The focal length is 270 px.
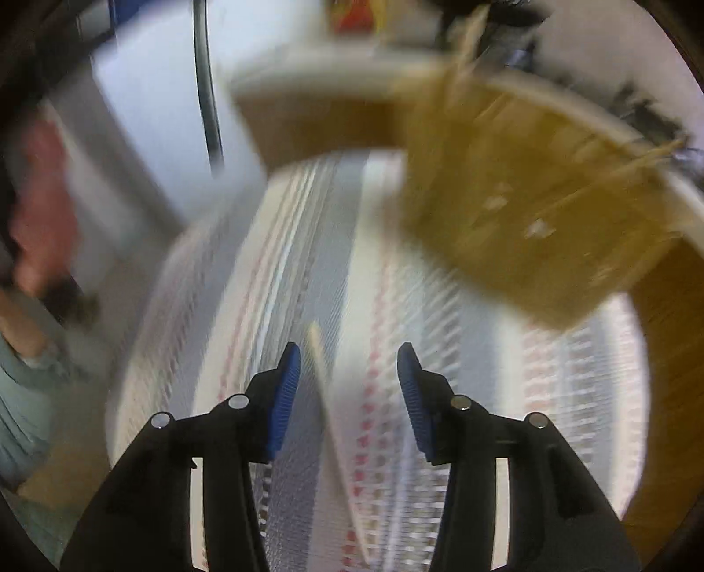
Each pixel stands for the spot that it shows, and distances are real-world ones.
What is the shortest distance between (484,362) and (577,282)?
0.320 ft

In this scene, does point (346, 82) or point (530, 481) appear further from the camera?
point (346, 82)

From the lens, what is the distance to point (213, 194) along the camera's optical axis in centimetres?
58.7

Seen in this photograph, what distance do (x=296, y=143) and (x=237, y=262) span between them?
0.350 m

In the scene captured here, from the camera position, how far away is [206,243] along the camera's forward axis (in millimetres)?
307

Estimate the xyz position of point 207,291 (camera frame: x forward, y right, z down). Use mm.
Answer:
(268, -157, 6)

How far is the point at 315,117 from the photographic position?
0.411 metres

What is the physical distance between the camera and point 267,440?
0.065 metres

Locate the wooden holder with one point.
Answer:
(528, 193)

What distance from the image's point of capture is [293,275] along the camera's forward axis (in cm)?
25.6

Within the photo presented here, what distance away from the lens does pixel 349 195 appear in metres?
0.296

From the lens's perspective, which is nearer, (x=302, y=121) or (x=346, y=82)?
(x=346, y=82)

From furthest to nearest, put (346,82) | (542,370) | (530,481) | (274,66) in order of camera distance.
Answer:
(274,66) > (346,82) > (542,370) > (530,481)

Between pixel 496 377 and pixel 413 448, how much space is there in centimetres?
8.1

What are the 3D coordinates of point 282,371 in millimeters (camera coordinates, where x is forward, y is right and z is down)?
(96, -25, 32)

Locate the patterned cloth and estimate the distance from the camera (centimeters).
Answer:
(307,263), 25.9 centimeters

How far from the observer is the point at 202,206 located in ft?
1.883

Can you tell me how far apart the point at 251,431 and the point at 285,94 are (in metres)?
0.509

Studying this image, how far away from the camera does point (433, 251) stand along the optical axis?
0.203 metres

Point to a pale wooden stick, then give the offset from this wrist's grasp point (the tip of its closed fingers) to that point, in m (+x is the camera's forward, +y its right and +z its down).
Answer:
(322, 384), offset (0.071, -0.022, 0.040)
